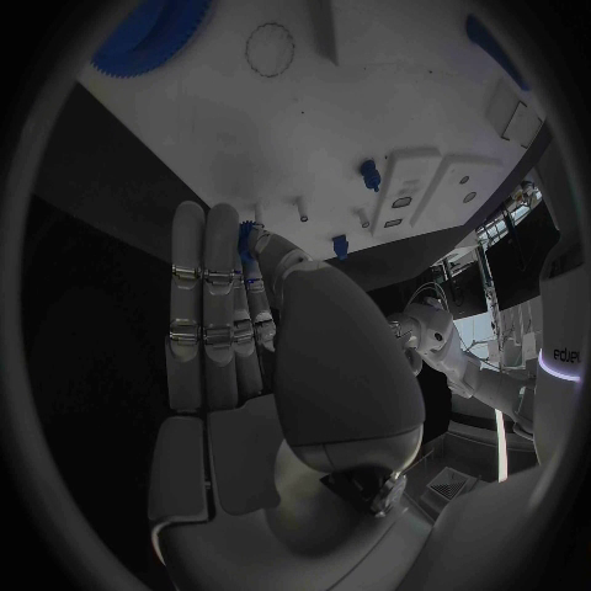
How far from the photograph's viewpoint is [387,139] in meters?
0.09

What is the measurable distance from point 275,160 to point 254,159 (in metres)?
0.01

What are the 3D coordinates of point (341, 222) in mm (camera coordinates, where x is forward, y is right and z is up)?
(181, 59, 68)

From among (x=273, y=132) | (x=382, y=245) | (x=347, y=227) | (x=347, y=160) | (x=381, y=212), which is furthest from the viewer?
(x=382, y=245)

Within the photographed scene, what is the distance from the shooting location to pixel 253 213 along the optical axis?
0.14m

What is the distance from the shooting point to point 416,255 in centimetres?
33.5

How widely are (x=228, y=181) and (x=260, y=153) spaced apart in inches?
1.23

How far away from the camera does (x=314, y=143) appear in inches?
3.64

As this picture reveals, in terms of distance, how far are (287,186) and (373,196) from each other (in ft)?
0.29

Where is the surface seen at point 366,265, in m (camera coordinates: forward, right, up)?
(0.338, 0.163, 0.052)

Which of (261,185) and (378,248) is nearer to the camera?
(261,185)

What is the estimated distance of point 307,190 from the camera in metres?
0.13

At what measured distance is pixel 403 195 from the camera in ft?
0.45

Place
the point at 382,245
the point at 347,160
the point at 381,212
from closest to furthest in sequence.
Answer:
1. the point at 347,160
2. the point at 381,212
3. the point at 382,245

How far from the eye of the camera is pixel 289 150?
0.10m

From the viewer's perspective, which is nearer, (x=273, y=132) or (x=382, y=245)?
(x=273, y=132)

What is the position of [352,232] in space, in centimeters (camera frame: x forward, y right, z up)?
(20.4, 8.1, 6.7)

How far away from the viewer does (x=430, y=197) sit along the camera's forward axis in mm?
137

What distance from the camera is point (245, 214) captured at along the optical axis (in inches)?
5.69

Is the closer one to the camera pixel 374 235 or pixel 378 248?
pixel 374 235

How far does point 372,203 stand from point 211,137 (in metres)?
0.16

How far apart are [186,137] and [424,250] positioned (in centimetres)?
44.8

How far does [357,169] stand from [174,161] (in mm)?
138
